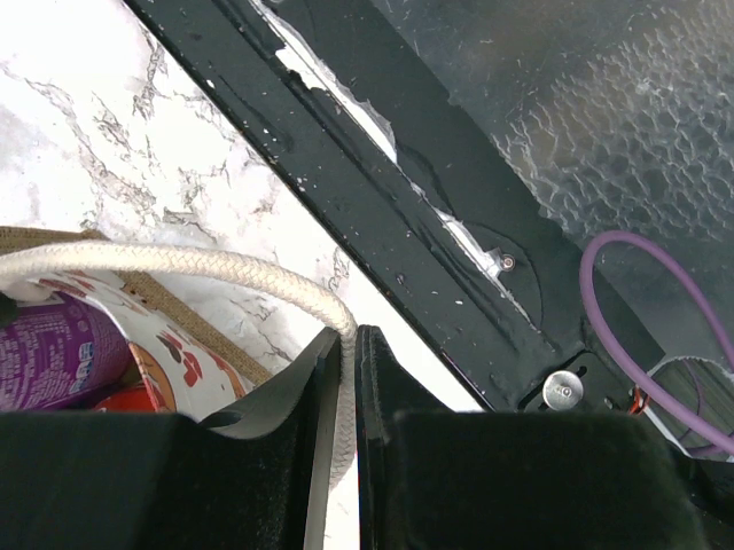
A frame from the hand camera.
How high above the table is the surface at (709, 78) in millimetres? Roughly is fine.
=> 0
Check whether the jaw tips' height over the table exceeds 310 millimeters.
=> nope
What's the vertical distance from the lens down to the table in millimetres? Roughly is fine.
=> 311
